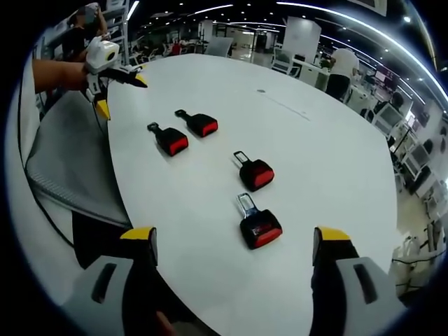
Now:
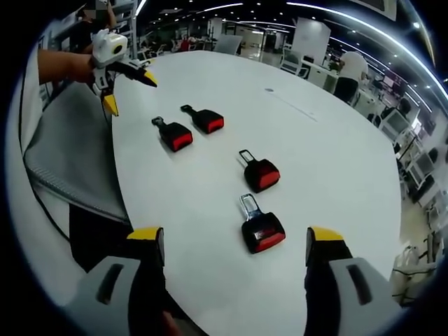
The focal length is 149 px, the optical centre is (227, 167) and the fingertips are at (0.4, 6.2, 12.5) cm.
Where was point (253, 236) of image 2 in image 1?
[251, 232]
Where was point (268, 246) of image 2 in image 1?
[266, 241]
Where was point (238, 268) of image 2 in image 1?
[238, 264]
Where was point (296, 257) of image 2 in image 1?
[294, 252]
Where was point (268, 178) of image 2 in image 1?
[263, 177]
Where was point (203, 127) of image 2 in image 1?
[198, 131]
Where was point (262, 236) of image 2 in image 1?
[260, 232]
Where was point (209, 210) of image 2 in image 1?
[208, 210]
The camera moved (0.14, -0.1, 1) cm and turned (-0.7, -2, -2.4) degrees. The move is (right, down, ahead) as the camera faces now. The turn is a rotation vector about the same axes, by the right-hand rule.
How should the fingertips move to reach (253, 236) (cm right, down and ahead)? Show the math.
Match in image 1: (251, 232)
Lens distortion: small
Without the rotation = (251, 232) rotated by (0.7, 2, 2.4) degrees = (254, 231)
Shift in y = 231 − 236 = -5 px, too small to triangulate
Depth ≈ 17.7 cm
Right of the camera ≈ 3.4 cm
Down from the camera ≈ 8.9 cm
Offset = (right, down, depth) − fingertips = (3.4, 8.9, 17.7) − (0.4, 6.2, 12.5) = (3.0, 2.7, 5.2) cm
Between the fingers? no
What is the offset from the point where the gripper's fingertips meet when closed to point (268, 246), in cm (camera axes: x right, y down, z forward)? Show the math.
Match in image 1: (266, 241)
Lens distortion: too large to triangulate
Depth ≈ 17.5 cm
Right of the camera ≈ 5.5 cm
Down from the camera ≈ 10.5 cm
Offset = (right, down, depth) − fingertips = (5.5, 10.5, 17.5) − (0.4, 6.2, 12.5) = (5.1, 4.3, 5.0) cm
Between the fingers? no
